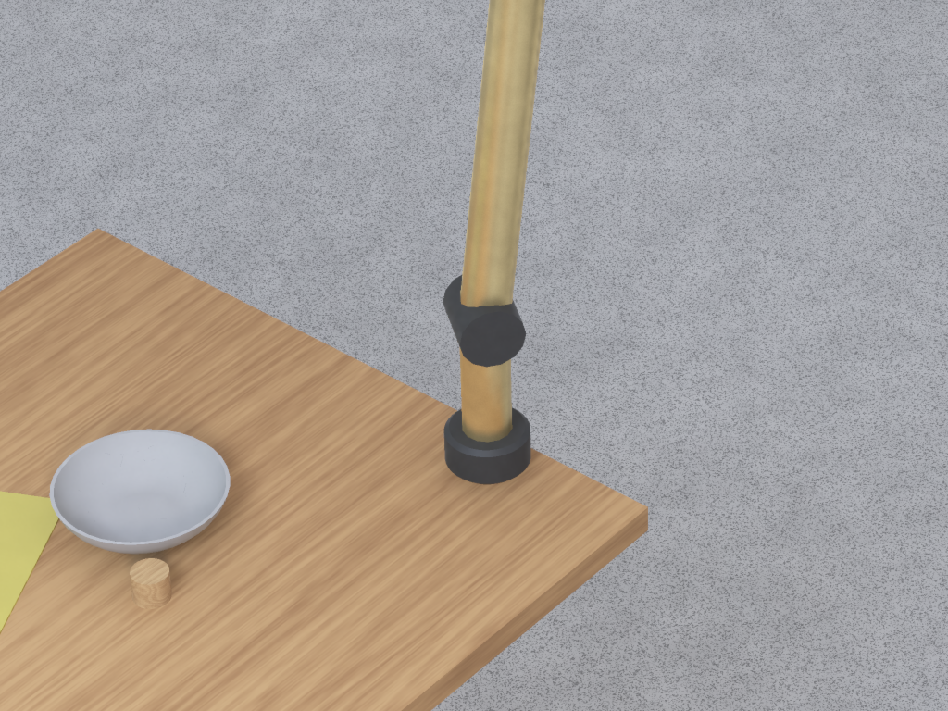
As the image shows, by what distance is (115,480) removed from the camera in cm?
275.0

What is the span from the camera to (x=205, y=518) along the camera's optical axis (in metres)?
2.669

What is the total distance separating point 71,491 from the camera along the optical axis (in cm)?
272.5

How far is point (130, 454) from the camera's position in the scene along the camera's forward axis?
2757 millimetres

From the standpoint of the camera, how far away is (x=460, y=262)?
4119 mm

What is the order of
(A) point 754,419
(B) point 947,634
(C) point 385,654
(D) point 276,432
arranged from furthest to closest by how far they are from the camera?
(A) point 754,419 > (B) point 947,634 > (D) point 276,432 > (C) point 385,654

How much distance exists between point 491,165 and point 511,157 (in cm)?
1.6

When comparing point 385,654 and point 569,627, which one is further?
point 569,627

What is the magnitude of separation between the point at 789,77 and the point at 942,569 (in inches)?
37.68

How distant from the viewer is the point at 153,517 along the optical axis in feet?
8.923

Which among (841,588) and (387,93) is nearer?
(841,588)

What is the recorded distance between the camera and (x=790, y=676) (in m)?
3.540

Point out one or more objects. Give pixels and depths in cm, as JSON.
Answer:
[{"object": "cylinder", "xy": [150, 583], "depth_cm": 262.6}]

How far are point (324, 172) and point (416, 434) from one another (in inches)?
59.40

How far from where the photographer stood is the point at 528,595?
2.642 meters

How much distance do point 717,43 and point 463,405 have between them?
184.2 centimetres

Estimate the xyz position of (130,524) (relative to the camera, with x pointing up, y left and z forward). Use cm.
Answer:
(-13.2, 26.8, 271.3)

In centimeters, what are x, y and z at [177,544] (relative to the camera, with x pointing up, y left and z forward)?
(-14.5, 22.8, 266.7)
